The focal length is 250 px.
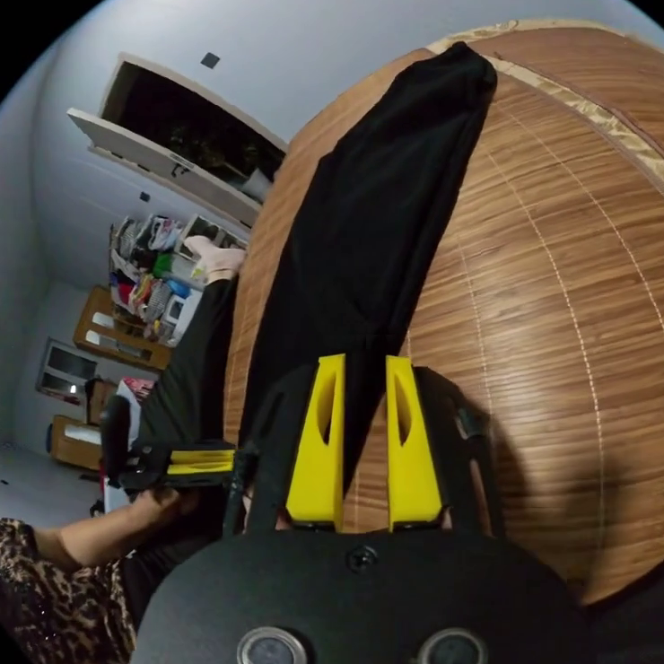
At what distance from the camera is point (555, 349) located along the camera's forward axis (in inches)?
4.98

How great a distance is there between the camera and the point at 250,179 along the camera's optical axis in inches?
114.24

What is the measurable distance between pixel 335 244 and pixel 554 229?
0.883 ft

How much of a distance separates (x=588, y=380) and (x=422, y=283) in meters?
0.168

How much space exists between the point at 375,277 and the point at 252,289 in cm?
39.9

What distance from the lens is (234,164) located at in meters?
2.876

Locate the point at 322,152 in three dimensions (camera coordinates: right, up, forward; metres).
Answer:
(-0.044, 0.526, 0.654)

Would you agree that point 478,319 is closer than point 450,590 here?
No

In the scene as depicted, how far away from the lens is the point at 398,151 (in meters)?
0.325

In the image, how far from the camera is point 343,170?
17.10 inches

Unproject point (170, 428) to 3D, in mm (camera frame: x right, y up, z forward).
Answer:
(-334, -177, 431)

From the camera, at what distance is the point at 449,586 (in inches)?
1.15

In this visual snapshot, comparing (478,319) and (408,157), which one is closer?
(478,319)

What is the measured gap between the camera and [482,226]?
20.5 cm

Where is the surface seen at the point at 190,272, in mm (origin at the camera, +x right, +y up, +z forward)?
(-1488, 657, 2451)

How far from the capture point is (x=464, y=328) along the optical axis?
187mm

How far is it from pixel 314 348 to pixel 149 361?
4.655 m

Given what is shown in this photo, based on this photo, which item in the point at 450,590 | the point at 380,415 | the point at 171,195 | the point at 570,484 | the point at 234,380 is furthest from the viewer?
the point at 171,195

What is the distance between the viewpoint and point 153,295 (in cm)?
228.6

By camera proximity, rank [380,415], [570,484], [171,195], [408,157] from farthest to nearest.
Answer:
[171,195], [408,157], [380,415], [570,484]

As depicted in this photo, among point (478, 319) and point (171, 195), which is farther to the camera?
point (171, 195)

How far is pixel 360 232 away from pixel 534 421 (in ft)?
0.942

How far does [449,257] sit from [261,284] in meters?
0.428
